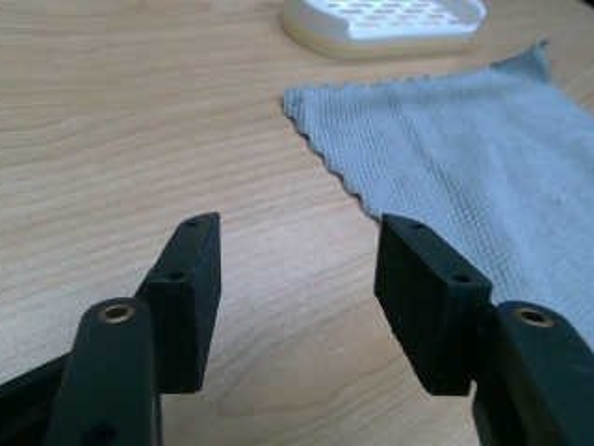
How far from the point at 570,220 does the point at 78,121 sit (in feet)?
0.808

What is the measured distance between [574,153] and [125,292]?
0.281m

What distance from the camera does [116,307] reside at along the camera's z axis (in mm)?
65

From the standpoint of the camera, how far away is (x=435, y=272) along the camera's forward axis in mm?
77

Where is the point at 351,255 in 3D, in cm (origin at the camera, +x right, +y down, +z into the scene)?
(2.2, 1.3, 16.5)

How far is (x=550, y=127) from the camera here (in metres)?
0.284

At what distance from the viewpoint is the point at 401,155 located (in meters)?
0.212

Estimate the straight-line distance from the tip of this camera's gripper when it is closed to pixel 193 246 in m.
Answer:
0.039

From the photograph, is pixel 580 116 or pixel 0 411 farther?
pixel 580 116

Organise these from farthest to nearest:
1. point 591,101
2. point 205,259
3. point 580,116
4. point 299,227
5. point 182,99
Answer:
point 591,101 → point 580,116 → point 182,99 → point 299,227 → point 205,259

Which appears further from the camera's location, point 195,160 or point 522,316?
point 195,160

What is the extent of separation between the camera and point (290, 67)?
237 mm

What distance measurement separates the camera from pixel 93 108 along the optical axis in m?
0.169

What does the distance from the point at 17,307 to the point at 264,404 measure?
0.079 meters

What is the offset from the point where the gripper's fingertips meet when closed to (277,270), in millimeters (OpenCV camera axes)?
(-7, 10, 35)

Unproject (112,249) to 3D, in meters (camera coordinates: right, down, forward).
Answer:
(-0.063, 0.009, 0.133)

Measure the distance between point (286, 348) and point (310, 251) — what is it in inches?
1.62

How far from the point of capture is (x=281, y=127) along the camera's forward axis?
0.199 meters

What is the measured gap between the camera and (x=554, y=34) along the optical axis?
0.429 m

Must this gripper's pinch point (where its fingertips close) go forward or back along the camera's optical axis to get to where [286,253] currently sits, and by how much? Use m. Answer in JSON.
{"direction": "forward", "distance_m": 0.041}

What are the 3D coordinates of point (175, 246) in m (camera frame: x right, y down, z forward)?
(-0.025, 0.005, 0.081)

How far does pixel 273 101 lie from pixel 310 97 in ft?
0.069

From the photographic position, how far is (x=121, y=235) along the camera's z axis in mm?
137

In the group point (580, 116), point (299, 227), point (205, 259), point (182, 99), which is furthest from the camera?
point (580, 116)

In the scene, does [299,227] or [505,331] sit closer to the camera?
[505,331]

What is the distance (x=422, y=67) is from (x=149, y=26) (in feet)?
0.600

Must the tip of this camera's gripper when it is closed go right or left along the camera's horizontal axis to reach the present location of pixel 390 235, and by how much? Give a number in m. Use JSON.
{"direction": "right", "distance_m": 0.022}
